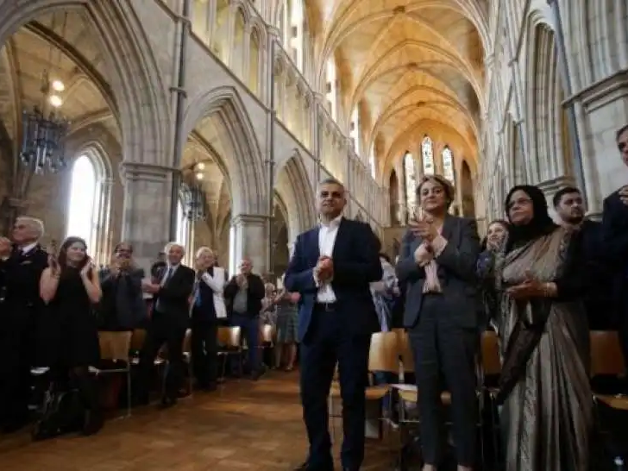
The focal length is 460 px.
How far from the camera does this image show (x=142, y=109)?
8.52 meters

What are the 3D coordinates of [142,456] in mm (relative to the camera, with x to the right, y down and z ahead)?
(-1119, 1446, 3041)

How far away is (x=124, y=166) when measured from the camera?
818cm

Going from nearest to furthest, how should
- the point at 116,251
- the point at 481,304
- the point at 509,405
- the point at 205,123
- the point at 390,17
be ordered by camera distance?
the point at 509,405, the point at 481,304, the point at 116,251, the point at 205,123, the point at 390,17

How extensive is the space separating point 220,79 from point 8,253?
24.8 ft

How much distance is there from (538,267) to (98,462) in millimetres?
2826

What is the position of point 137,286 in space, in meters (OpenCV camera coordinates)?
(-1.97, 0.57, 5.18)

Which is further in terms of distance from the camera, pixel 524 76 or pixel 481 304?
pixel 524 76

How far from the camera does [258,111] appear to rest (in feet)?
41.4

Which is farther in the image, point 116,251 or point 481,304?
point 116,251

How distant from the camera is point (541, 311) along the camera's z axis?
2221 mm

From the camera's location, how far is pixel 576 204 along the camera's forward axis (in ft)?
10.5

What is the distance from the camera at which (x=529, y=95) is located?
30.7 ft

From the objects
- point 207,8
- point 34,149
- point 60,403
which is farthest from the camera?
point 207,8

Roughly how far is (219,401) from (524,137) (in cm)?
815

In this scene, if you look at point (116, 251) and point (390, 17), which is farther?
point (390, 17)

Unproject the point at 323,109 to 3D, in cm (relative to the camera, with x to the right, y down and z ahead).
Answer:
(35, -486, 1800)

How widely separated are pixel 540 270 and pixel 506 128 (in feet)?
40.0

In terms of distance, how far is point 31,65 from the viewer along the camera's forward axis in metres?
11.6

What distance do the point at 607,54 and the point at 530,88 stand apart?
3728 mm

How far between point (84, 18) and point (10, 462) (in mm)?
7408

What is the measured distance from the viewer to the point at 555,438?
6.90ft

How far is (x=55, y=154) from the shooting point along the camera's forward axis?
9512mm
